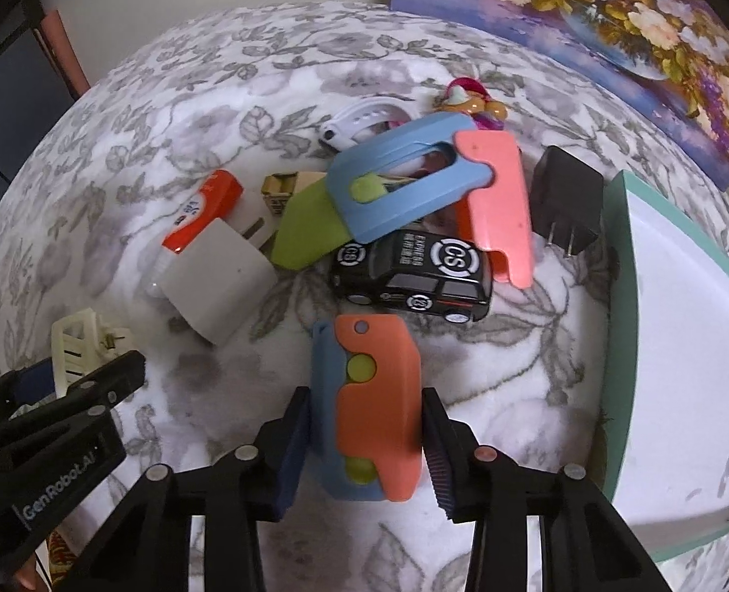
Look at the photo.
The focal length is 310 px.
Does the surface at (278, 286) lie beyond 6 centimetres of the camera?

yes

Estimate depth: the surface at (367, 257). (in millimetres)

Its depth is about 128 millimetres.

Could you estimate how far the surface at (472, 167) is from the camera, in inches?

Estimated at 4.5 inches.

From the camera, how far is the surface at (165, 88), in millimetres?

It's roughly 234 millimetres from the lens.

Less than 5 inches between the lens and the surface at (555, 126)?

no

